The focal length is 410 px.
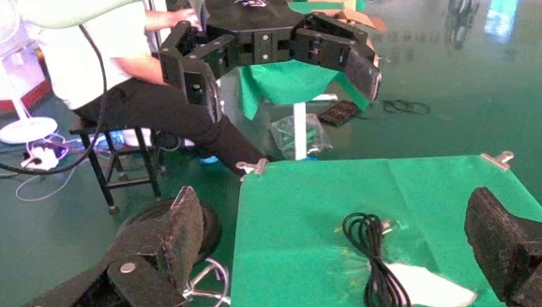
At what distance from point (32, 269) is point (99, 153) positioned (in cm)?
69.4

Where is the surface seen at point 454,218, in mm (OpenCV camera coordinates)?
(355, 125, 759)

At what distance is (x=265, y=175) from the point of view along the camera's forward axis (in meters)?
0.926

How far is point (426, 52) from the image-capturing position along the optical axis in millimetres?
3702

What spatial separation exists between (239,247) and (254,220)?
77 mm

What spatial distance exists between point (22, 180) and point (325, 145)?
1711 mm

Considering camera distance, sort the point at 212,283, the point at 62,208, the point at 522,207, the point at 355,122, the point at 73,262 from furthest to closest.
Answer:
the point at 355,122 → the point at 62,208 → the point at 73,262 → the point at 212,283 → the point at 522,207

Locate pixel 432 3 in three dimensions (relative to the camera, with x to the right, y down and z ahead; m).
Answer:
(1.946, -1.800, 4.829)

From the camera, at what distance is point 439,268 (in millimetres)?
654

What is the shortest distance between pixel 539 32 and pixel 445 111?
2147 mm

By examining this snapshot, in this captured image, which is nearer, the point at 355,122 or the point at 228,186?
the point at 228,186

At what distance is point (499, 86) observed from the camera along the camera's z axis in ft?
9.890

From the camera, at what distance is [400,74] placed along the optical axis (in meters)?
3.317

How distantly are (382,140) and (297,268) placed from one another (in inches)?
76.09

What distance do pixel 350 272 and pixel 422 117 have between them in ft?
7.410

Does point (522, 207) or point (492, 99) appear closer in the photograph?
point (522, 207)

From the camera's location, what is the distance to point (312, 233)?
75.1cm

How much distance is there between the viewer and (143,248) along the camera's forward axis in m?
0.109

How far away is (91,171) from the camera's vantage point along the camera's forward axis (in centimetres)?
238.5

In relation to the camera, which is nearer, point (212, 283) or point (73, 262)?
point (212, 283)

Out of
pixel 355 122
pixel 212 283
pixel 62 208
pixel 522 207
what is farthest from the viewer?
pixel 355 122

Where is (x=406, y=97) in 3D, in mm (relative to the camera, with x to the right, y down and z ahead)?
(1001, -413, 2961)

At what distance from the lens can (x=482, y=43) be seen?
376.0 centimetres
